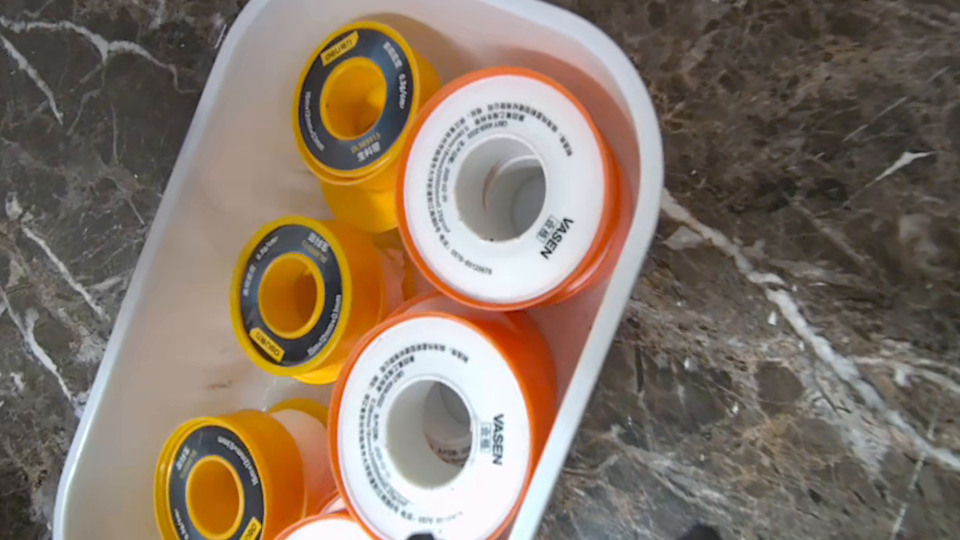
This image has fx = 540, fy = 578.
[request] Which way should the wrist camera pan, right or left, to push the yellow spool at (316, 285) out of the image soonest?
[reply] Right.
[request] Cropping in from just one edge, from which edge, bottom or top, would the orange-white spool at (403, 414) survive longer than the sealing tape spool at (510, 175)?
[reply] Top.
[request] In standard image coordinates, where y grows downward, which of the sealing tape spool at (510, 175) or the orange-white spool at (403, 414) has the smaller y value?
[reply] The sealing tape spool.
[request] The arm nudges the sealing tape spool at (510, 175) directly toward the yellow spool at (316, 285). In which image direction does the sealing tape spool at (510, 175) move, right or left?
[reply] Left.
